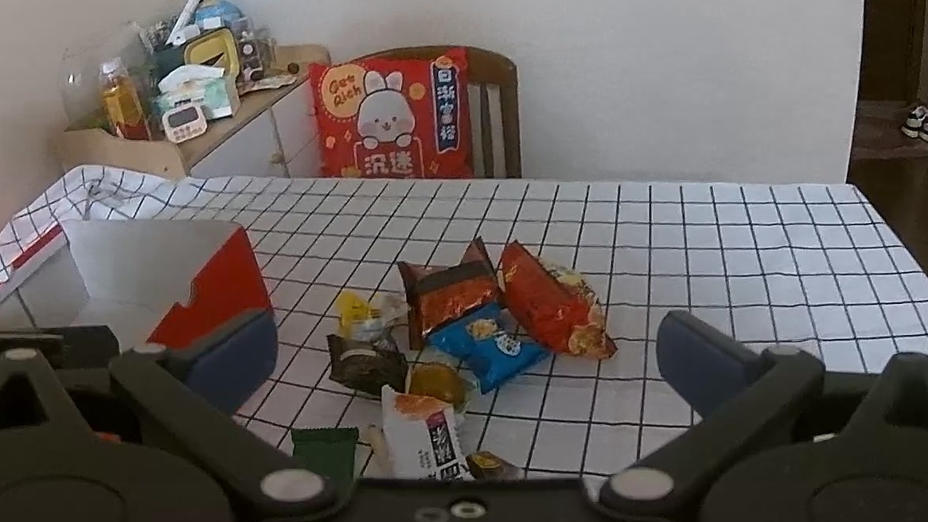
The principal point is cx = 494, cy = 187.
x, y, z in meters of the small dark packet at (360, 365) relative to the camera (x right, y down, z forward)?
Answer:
(-0.082, 0.142, 0.424)
